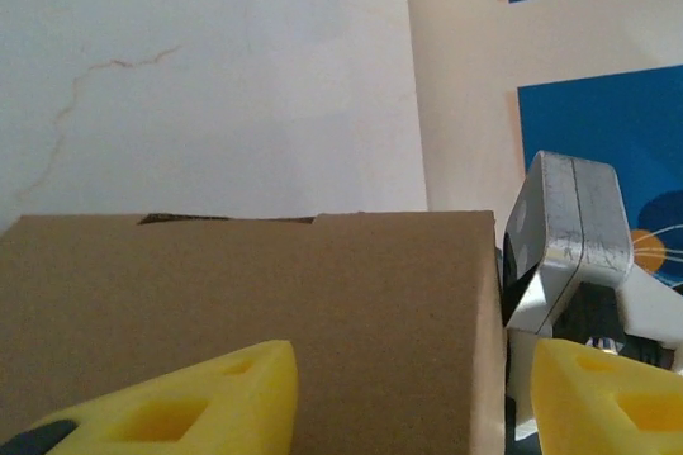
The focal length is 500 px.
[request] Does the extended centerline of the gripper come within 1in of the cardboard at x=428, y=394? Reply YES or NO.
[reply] YES
